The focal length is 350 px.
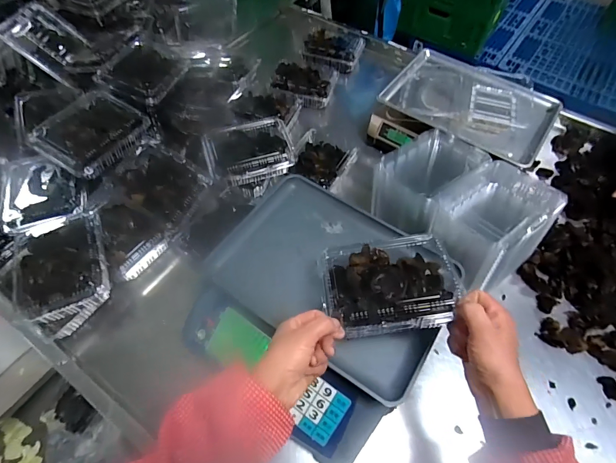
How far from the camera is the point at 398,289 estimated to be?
43.0 centimetres

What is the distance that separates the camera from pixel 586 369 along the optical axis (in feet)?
1.887

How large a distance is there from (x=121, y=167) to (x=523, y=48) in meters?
2.311

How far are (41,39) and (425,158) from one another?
827mm

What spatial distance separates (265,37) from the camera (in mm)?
1071

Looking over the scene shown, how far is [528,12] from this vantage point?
2.188 m

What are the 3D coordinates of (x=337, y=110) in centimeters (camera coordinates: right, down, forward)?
(8.3, -33.9, 99.0)

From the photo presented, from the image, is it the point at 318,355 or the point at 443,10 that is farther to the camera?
the point at 443,10

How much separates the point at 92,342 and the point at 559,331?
809mm

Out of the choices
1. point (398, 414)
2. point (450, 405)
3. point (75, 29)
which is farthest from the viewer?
point (75, 29)

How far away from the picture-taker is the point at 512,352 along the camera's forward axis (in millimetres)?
371

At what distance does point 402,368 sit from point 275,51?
0.999m

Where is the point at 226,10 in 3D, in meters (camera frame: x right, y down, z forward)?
(-0.215, -0.583, 0.936)

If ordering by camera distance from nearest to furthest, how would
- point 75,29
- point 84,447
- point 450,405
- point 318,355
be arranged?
point 318,355 < point 450,405 < point 75,29 < point 84,447

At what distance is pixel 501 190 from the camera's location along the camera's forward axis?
621 mm

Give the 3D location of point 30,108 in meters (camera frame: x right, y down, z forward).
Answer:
(-0.579, -0.255, 0.738)

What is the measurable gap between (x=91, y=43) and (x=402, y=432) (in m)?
1.031

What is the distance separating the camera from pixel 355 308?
17.11 inches

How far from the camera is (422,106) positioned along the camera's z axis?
29.67 inches

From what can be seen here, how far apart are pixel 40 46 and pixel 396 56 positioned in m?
0.857

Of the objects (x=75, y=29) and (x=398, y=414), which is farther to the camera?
(x=75, y=29)

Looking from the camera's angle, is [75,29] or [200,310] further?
[75,29]

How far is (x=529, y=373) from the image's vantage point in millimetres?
585
